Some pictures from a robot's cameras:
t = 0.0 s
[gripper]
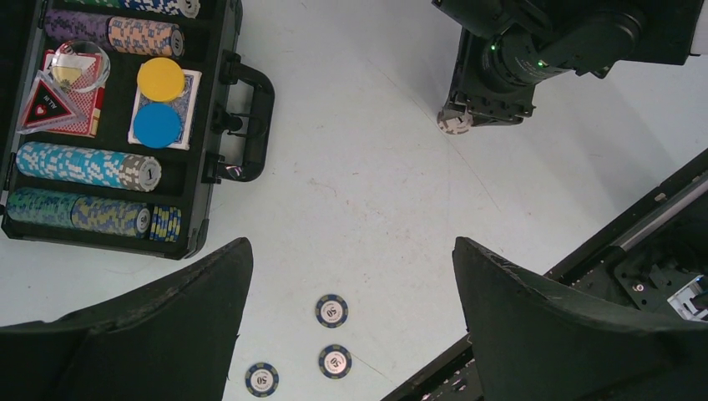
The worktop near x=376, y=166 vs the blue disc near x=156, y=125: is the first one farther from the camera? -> yes
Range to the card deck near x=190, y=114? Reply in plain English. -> Its depth is about 399 millimetres.
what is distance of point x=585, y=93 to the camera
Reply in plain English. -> Around 469 millimetres.
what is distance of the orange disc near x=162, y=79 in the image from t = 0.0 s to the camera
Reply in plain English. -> 394 millimetres, roughly.
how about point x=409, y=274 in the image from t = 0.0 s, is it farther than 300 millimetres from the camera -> yes
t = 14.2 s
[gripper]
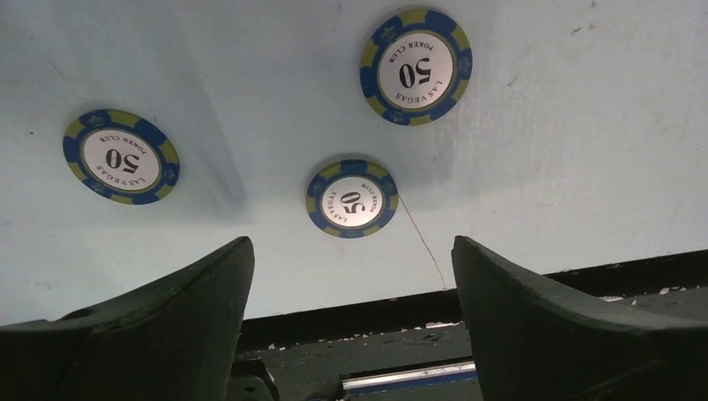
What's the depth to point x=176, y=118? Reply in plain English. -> Point x=176, y=118 sits about 131 millimetres away.
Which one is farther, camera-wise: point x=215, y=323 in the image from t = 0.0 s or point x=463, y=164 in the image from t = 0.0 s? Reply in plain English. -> I think point x=463, y=164 in the image from t = 0.0 s.
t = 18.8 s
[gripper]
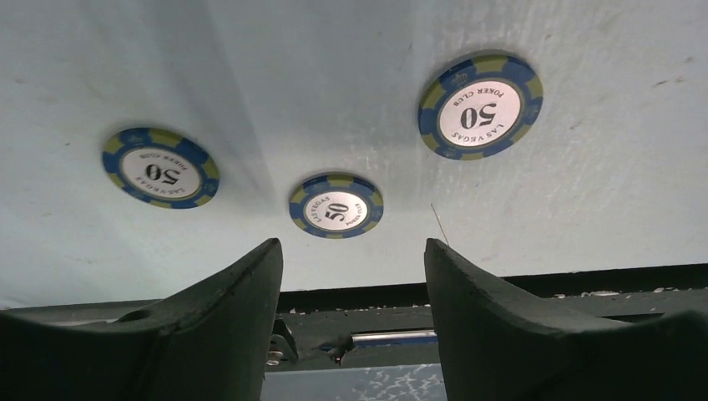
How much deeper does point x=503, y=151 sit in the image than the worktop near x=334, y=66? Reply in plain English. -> About 29 millimetres.
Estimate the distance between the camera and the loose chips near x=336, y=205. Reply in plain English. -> Around 151 millimetres.
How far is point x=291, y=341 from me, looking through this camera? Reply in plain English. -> 264 millimetres, roughly.
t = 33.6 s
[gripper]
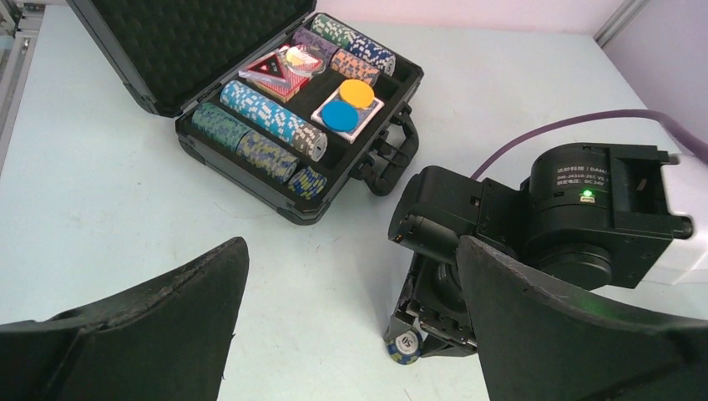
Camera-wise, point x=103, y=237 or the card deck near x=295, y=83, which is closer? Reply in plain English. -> Point x=103, y=237 is closer.
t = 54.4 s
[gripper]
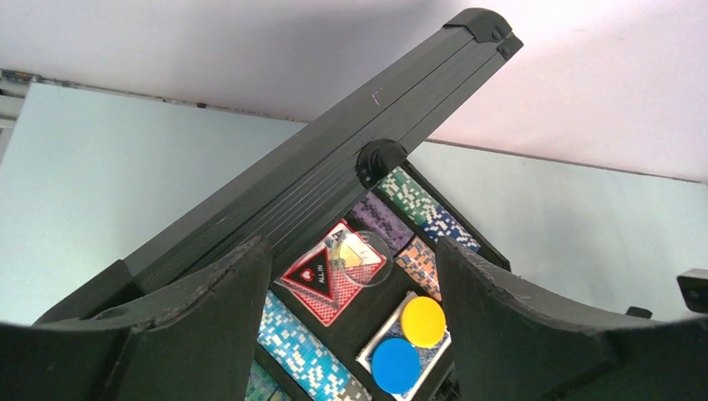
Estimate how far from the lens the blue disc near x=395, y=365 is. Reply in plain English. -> The camera is 344 millimetres from the blue disc near x=395, y=365.
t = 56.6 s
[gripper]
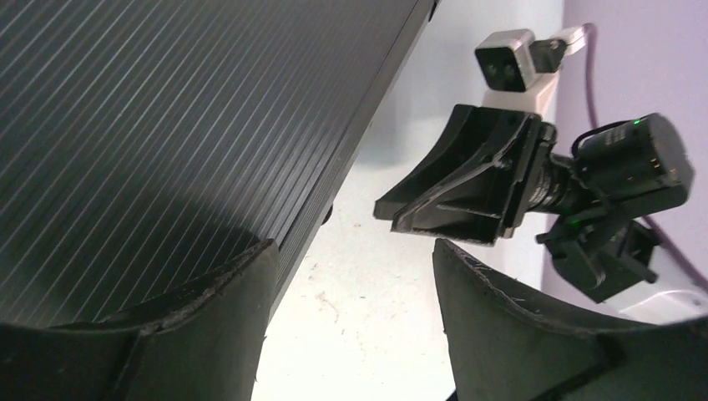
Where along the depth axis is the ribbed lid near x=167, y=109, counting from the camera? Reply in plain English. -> Approximately 117 millimetres.
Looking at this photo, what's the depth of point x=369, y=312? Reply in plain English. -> I'd say 365 millimetres.
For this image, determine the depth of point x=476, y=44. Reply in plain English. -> 439 millimetres, roughly.
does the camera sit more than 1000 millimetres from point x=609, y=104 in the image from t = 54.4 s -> no
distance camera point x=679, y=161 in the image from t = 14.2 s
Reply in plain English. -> Maybe 162 millimetres.
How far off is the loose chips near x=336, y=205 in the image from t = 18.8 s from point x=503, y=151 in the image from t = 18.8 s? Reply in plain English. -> I get 69 millimetres.
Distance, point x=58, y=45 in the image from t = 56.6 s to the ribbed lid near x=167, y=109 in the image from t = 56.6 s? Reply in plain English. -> I get 30 millimetres.
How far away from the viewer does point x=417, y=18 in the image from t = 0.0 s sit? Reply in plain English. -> About 473 millimetres.
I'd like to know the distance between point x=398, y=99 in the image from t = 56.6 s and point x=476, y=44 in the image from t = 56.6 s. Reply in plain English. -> About 169 millimetres apart.
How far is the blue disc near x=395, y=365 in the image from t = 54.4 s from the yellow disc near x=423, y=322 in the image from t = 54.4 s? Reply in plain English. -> Just about 52 millimetres.
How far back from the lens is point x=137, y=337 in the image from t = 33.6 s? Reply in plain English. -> 74 millimetres.
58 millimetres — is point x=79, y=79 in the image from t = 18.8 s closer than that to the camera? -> no
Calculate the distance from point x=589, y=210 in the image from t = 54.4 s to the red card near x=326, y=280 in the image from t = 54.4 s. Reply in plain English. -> They're about 473 millimetres apart.
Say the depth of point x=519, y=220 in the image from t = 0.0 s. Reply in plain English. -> It's 455 millimetres away.
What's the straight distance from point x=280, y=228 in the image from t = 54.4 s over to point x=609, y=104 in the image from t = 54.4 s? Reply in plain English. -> Estimated: 494 millimetres.
